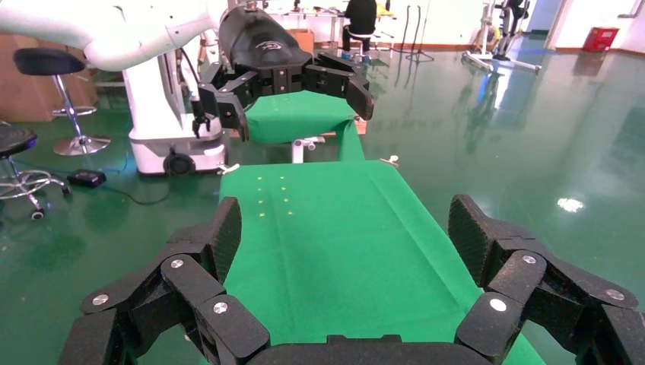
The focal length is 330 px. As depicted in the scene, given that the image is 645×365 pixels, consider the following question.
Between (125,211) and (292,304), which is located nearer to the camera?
(292,304)

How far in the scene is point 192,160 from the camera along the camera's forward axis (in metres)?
2.178

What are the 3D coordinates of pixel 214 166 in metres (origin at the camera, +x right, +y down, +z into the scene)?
(-0.754, -0.132, 2.260)

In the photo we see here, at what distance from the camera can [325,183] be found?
1.073 meters

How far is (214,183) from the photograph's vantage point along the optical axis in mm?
2181

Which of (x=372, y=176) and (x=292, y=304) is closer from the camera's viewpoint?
(x=292, y=304)

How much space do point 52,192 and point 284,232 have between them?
207.3 centimetres

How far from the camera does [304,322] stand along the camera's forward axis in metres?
0.635

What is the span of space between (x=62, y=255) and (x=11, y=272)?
0.201m

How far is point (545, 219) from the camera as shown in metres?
2.006

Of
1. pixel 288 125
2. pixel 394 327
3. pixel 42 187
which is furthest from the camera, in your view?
pixel 42 187

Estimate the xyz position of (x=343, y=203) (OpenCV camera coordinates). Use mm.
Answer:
(55, 51, 981)

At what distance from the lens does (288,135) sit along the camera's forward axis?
154.8 cm

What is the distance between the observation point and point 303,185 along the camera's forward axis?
3.456 feet

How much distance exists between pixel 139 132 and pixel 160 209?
52.4 centimetres

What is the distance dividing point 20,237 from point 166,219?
74.8 cm

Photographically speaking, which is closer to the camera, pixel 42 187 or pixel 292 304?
pixel 292 304

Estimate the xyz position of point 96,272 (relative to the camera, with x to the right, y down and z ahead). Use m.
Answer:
(-1.078, 0.409, 1.556)

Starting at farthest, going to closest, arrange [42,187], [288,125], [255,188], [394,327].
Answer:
[42,187] → [288,125] → [255,188] → [394,327]

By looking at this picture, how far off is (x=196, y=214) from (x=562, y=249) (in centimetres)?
204.6

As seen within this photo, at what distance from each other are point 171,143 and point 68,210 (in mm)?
706

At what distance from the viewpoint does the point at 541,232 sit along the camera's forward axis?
1913 millimetres

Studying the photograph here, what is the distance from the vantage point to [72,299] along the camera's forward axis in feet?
4.694
